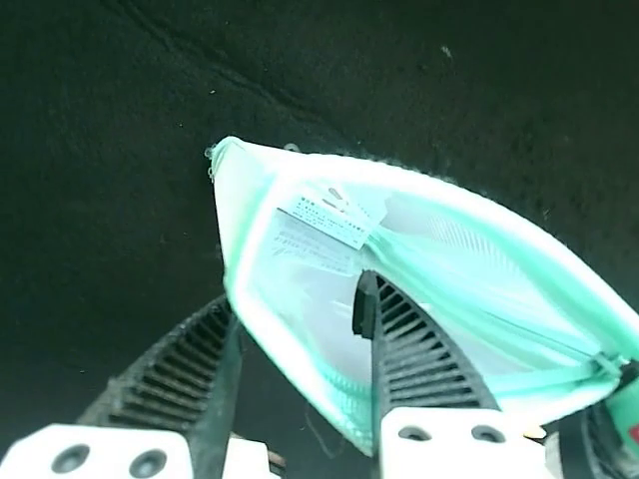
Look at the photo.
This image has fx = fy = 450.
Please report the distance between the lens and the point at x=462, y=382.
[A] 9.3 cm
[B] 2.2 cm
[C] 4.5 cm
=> [A]
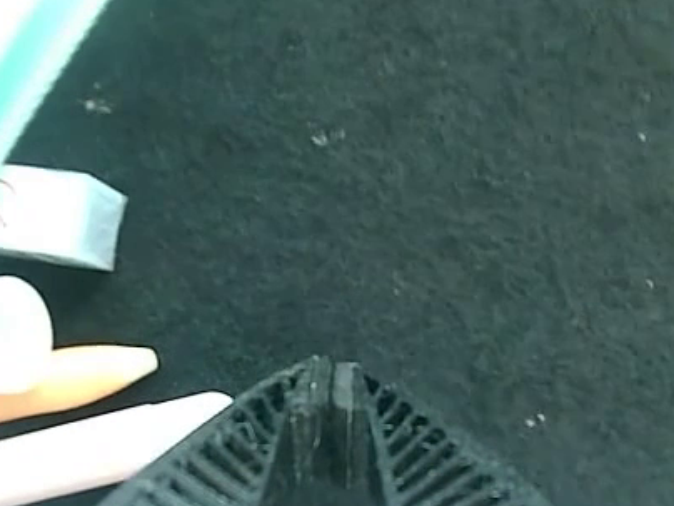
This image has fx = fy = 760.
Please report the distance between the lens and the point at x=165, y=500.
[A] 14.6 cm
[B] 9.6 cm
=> [B]
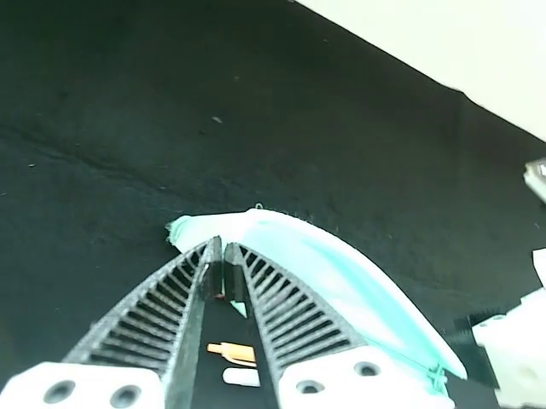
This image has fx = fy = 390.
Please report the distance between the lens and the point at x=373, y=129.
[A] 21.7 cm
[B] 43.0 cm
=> [B]
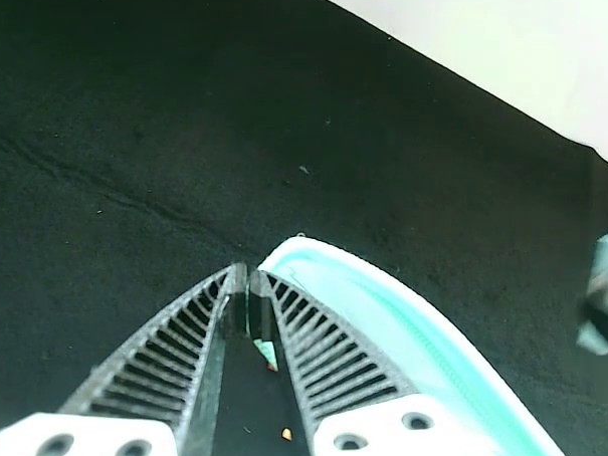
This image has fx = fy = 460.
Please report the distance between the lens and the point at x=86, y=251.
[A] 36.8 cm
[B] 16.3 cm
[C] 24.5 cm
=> [A]
